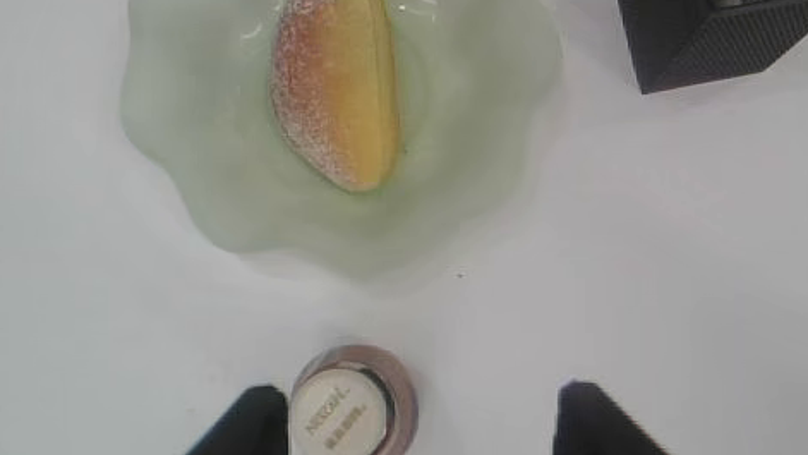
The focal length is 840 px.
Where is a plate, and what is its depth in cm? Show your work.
Location: (476, 35)
Opposite edges: (130, 20), (538, 99)
Apparent size = √((538 - 130)² + (99 - 20)²) = 416 px
Actual size ≈ 20.9 cm
Depth = focal length · actual size / apparent size = 840 · 20.9 / 416 = 42.2 cm
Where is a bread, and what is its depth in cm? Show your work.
Location: (333, 83)
Opposite edges: (272, 85), (394, 75)
Apparent size = √((394 - 272)² + (85 - 75)²) = 122 px
Actual size ≈ 6.1 cm
Depth = focal length · actual size / apparent size = 840 · 6.1 / 122 = 42.0 cm
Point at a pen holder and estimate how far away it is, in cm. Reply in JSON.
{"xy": [685, 40], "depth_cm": 40.2}
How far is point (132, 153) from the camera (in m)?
0.470
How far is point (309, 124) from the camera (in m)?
0.412
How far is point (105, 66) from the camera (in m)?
0.480
